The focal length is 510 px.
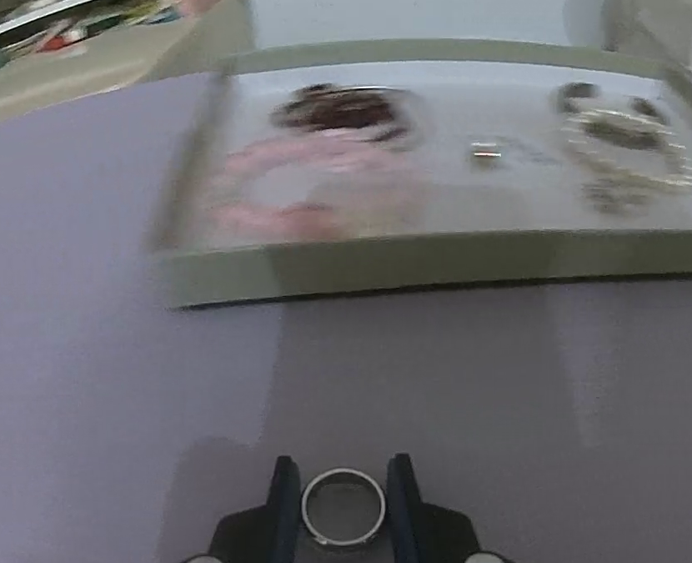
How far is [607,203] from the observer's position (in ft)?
0.67

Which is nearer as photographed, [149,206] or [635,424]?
[635,424]

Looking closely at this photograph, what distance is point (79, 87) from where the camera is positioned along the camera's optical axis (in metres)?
0.39

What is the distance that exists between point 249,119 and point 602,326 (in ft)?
0.68

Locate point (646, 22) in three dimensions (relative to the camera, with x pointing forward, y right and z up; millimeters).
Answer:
(556, 409, 375)

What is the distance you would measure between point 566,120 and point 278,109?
0.16 metres

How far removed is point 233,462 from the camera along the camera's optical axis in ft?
0.42

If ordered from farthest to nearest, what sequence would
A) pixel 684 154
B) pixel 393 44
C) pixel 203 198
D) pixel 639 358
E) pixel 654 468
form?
pixel 393 44 → pixel 684 154 → pixel 203 198 → pixel 639 358 → pixel 654 468

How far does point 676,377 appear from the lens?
0.14 metres

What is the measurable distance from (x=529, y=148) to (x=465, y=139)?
0.03 metres

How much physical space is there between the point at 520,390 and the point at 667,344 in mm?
61

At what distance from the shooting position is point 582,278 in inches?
6.80

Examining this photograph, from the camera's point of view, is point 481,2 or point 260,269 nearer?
point 260,269

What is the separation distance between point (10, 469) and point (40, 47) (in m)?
0.61

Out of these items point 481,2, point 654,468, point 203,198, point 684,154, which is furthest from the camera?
point 481,2

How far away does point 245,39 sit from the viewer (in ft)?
2.33

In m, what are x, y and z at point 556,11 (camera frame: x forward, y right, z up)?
(0.693, 0.332, 0.445)

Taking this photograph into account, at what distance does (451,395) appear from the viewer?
0.465 ft

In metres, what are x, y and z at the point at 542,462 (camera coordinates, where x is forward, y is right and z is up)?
(0.125, 0.054, -0.048)

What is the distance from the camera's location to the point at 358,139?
24.4cm

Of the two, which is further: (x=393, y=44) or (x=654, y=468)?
(x=393, y=44)

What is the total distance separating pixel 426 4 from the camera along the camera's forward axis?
71.2cm

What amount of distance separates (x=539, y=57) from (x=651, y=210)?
0.477 ft
